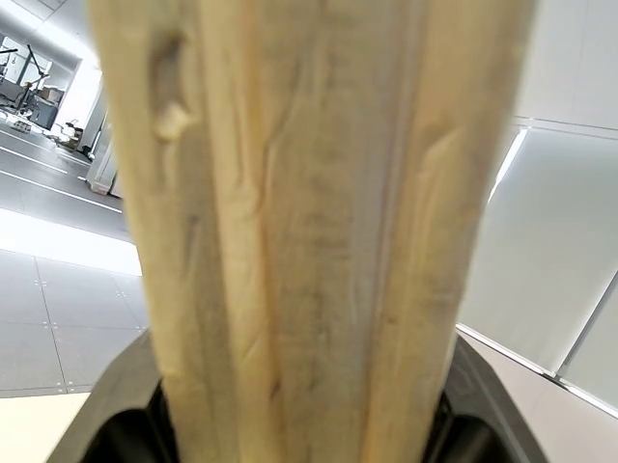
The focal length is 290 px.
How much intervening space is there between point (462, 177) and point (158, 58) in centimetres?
4.5

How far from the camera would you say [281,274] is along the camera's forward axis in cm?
4.8

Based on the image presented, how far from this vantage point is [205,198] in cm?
4.4

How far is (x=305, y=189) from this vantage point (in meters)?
0.04

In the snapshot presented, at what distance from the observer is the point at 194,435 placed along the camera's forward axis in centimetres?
6.0

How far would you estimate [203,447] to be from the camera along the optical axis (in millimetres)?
61

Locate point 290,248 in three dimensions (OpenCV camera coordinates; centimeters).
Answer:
(-0.3, -0.1, 4.7)

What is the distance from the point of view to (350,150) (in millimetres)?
42

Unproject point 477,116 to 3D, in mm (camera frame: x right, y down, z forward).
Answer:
(23, -19, 41)

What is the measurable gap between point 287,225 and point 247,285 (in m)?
0.01

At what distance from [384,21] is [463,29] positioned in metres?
0.01

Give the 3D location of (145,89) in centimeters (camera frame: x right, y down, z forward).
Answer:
(-2.2, -2.2, 4.0)

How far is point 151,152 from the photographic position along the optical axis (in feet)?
0.14

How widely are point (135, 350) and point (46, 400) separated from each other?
49.2cm

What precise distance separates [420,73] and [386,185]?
1.5cm

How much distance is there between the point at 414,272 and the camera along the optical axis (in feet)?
0.16

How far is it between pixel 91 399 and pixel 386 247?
2.45 inches

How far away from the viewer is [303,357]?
0.175ft
